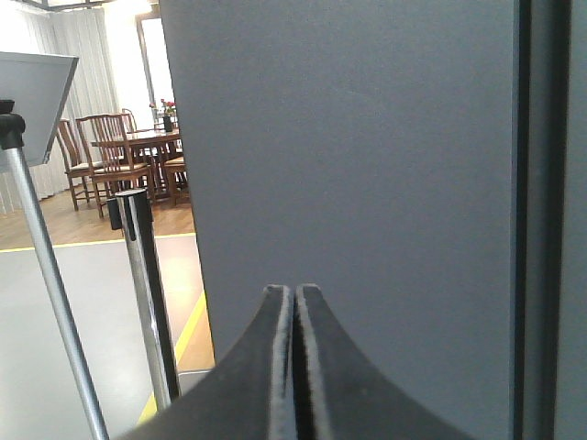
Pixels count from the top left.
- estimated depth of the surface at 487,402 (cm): 53
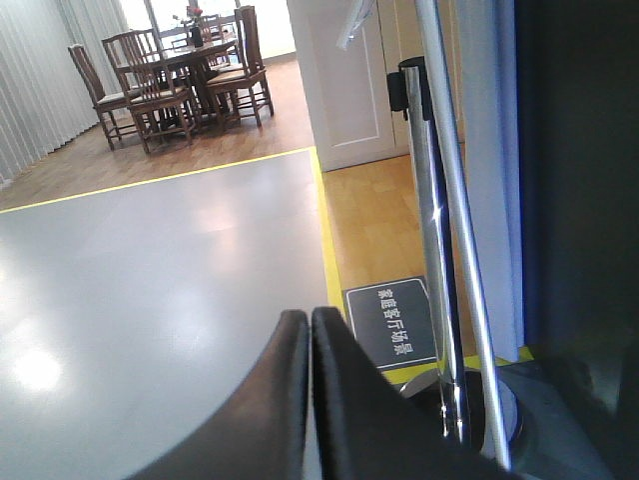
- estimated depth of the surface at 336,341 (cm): 10
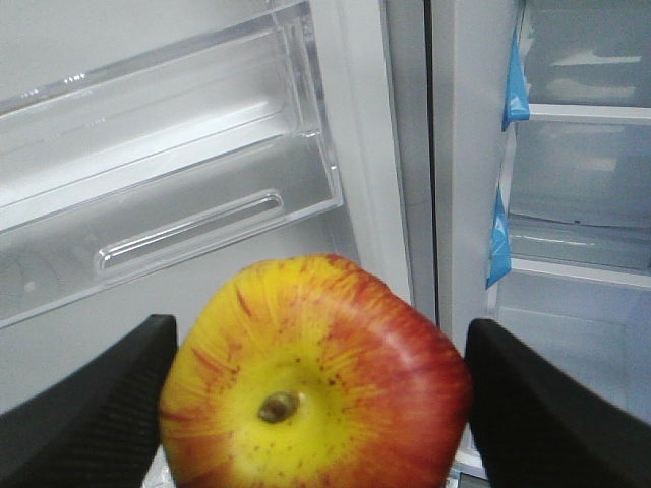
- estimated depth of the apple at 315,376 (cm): 9
